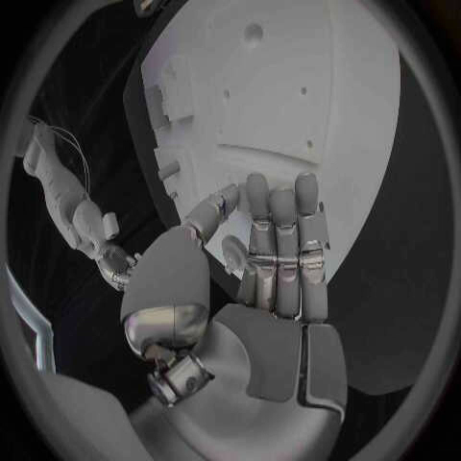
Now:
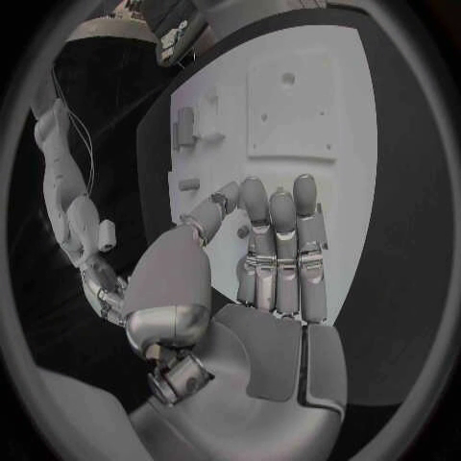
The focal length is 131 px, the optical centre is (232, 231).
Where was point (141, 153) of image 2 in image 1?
[131, 124]
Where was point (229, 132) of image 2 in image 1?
[196, 110]
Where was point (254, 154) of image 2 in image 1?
[223, 141]
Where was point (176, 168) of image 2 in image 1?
[160, 145]
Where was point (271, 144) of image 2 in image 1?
[238, 132]
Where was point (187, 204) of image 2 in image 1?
[174, 182]
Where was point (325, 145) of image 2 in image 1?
[306, 141]
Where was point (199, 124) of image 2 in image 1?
[168, 102]
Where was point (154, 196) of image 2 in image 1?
[150, 165]
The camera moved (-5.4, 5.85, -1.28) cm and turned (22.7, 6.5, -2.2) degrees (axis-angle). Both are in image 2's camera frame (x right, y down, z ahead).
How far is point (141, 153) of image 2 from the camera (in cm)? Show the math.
Same point in image 1: (131, 124)
Lens distortion: too large to triangulate
Estimated depth ≈ 42.3 cm
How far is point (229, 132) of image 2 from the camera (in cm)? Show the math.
Same point in image 1: (196, 110)
Lens distortion: too large to triangulate
Estimated depth ≈ 18.0 cm
